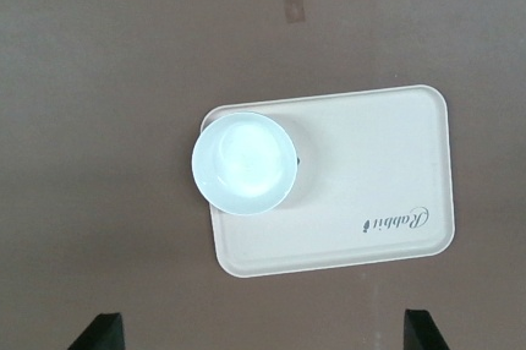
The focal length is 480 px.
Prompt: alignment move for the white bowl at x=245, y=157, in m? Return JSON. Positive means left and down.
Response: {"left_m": 0.052, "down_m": -0.007}

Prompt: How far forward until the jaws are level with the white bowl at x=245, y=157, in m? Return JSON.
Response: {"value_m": 0.413}

